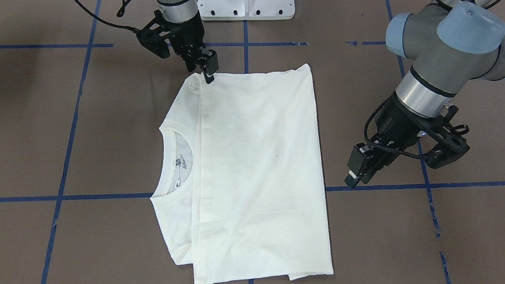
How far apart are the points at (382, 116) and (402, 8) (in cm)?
61.9
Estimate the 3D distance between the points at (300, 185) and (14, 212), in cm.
59.8
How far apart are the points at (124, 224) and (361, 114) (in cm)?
59.0
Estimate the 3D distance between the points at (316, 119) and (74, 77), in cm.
59.7
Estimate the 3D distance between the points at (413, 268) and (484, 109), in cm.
45.2
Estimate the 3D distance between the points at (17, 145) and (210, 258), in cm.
50.6
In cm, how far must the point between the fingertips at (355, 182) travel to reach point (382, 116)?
15.0
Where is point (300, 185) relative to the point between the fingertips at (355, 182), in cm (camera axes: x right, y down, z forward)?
-8.9, 2.3, 14.6
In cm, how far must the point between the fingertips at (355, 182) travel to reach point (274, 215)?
20.1
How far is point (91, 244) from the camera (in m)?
0.78
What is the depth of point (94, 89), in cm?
92.2
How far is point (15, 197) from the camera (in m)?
0.81
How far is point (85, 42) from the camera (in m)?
0.97
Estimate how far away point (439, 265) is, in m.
0.79
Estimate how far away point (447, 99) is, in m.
0.54
